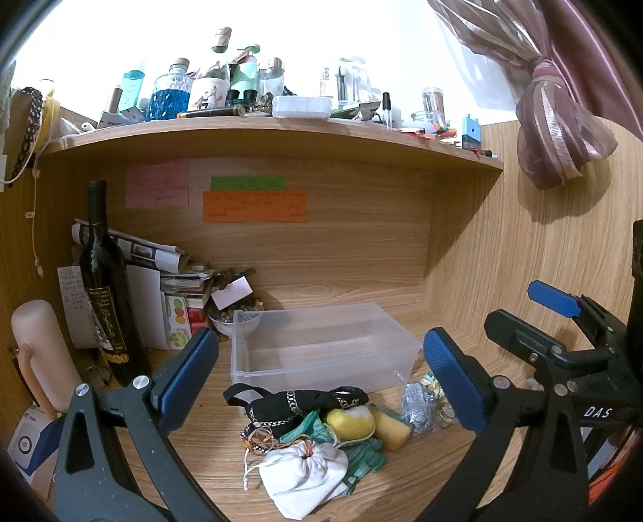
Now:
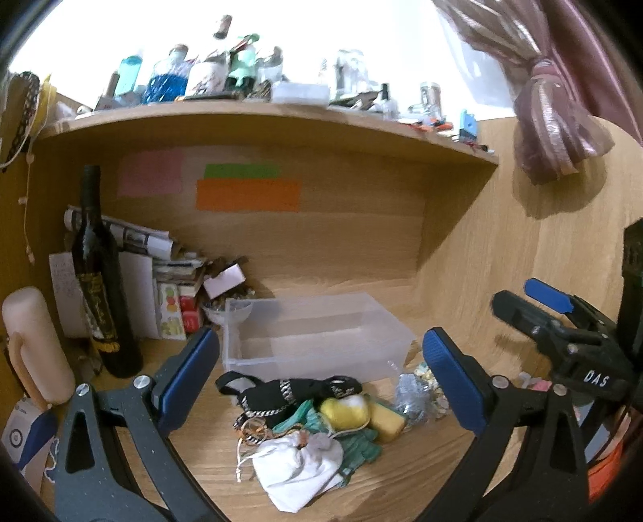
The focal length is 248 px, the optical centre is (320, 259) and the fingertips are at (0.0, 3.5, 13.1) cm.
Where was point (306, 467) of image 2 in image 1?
[311, 476]
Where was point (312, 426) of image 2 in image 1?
[318, 436]
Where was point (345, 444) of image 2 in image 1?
[351, 453]
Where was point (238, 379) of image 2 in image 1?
[246, 391]
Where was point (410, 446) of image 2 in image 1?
[416, 455]
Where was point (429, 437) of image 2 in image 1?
[435, 445]
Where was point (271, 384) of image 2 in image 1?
[278, 395]
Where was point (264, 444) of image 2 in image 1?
[270, 453]
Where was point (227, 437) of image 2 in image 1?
[234, 447]
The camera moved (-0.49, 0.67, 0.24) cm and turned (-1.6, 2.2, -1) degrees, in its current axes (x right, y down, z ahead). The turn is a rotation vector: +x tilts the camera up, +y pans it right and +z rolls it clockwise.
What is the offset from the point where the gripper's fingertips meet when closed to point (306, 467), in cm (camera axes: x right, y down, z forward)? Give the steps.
Match in image 1: (311, 476)
Lens distortion: too large to triangulate
Depth ≈ 15.5 cm
Right of the camera ≈ -1.2 cm
Down from the camera ≈ 17.8 cm
From the fingertips = (right, down, depth) - fingertips = (-1.2, 17.8, 15.5) - (0.0, 3.5, 13.1) = (-1.2, 14.3, 2.4) cm
If I closed now, would that point be between the fingertips? no
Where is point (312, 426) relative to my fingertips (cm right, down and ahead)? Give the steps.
Match in image 1: (318, 436)
Lens distortion: too large to triangulate
Depth ≈ 19.9 cm
Right of the camera ≈ -0.9 cm
Down from the camera ≈ 16.1 cm
From the fingertips = (right, down, depth) - fingertips = (-0.9, 16.1, 19.9) - (0.0, 3.5, 13.1) = (-0.9, 12.6, 6.8) cm
If I closed now, would that point be between the fingertips? no
